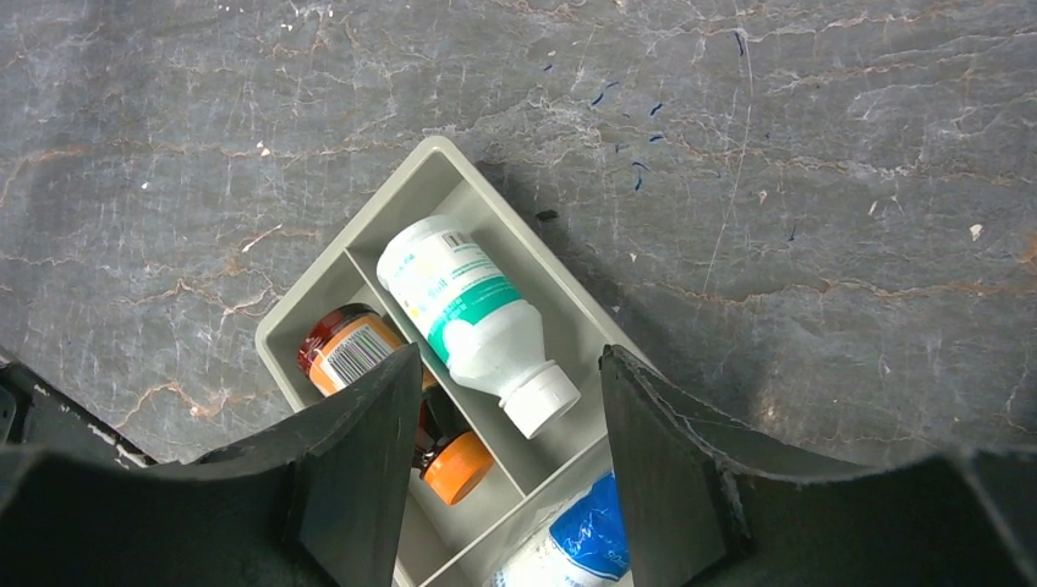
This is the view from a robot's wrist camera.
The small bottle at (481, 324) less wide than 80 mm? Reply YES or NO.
YES.
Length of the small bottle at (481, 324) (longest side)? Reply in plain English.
100 mm, roughly.
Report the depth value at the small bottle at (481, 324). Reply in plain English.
Estimated at 209 mm.
